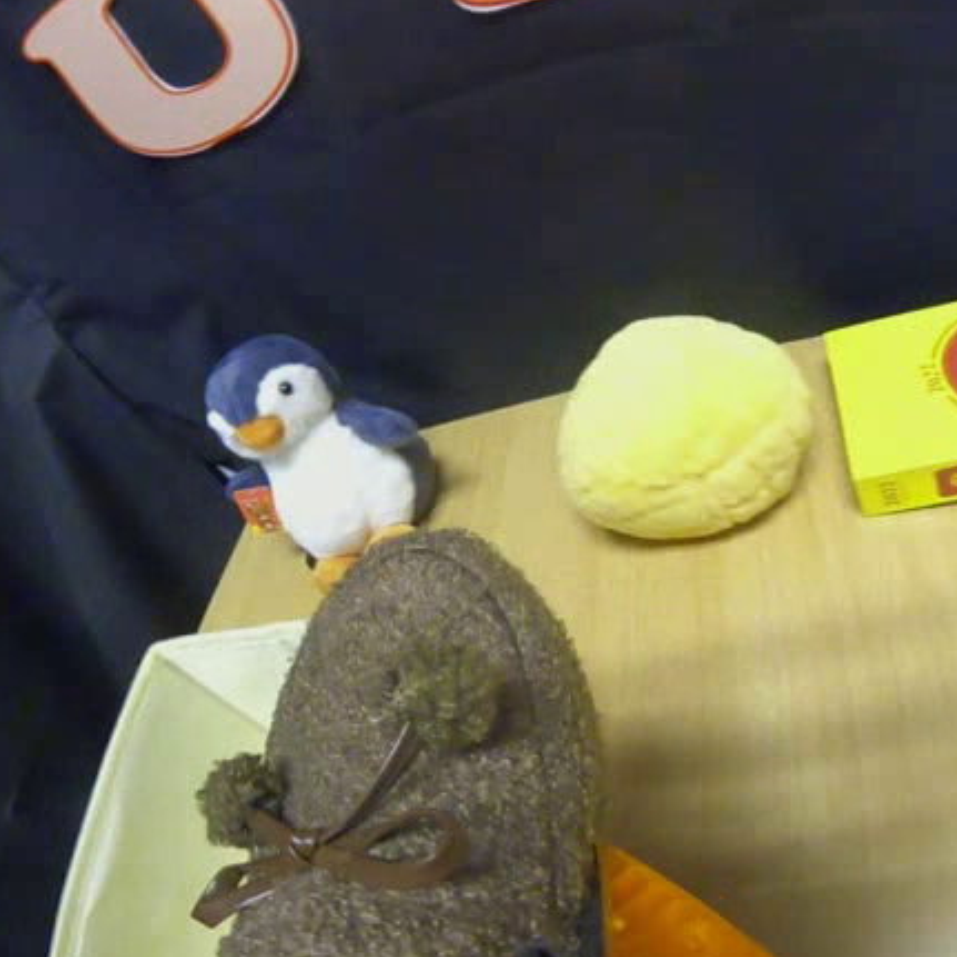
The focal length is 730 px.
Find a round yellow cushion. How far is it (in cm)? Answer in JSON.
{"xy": [684, 427], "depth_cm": 41.9}
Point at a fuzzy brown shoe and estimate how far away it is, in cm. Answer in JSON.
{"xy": [420, 769], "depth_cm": 13.1}
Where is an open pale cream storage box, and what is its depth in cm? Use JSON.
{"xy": [156, 840], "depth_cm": 32.3}
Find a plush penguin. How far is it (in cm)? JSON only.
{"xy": [316, 449], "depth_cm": 53.7}
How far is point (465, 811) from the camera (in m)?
0.12
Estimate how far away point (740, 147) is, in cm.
50.5
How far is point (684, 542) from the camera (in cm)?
49.7
